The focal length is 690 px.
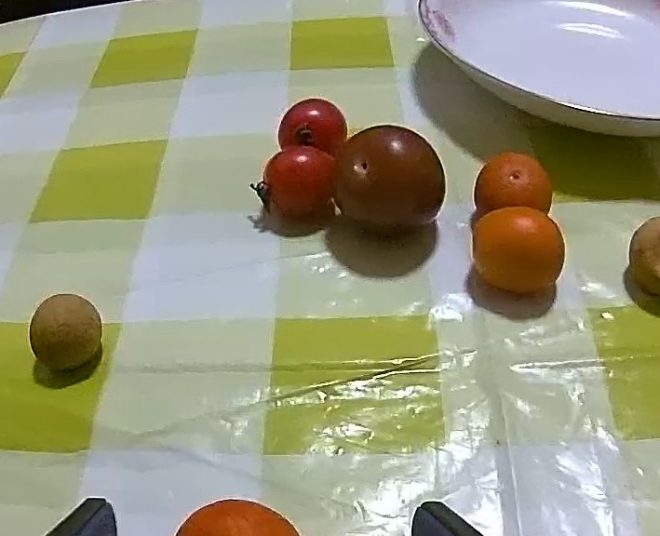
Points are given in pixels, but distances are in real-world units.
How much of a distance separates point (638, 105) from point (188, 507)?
0.278 metres

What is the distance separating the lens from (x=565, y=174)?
0.960 ft

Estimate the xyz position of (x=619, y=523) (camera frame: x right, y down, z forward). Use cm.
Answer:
(8.7, 7.3, 18.1)

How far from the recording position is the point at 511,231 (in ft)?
0.774

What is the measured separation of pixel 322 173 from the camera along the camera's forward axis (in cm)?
27.0

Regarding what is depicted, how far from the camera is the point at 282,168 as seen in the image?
0.889 ft

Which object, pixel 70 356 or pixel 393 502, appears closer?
pixel 393 502

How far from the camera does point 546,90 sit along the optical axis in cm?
32.8

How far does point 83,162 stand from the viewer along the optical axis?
0.317m

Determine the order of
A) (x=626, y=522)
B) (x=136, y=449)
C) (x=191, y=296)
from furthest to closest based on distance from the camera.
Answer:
1. (x=191, y=296)
2. (x=136, y=449)
3. (x=626, y=522)

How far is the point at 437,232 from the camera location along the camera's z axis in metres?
0.271

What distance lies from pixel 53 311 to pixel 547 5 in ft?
1.078

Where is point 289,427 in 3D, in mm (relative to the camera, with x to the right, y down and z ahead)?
(-12, 50, 212)

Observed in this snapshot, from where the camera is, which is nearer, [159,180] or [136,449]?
[136,449]

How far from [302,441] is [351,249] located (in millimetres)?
85

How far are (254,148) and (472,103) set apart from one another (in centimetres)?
11.0

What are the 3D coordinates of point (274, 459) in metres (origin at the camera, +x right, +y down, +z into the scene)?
(-0.017, 0.058, 0.205)

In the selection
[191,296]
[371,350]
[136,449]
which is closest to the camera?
[136,449]

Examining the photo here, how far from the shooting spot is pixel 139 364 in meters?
0.231

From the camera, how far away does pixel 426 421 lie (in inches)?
8.32

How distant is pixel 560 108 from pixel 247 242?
142 millimetres

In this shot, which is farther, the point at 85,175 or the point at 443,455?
the point at 85,175

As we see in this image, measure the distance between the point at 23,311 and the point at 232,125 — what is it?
0.449 feet
